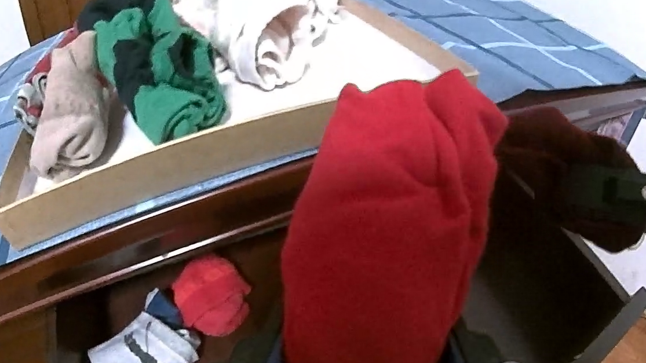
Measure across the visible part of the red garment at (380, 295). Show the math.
Real size ≈ 4.8 cm
Edges: (282, 266), (456, 319)
Apparent size = √((456 - 282)² + (319 - 266)²) = 182 px
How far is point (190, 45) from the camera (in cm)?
14.6
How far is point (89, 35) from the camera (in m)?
0.144
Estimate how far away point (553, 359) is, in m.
0.247
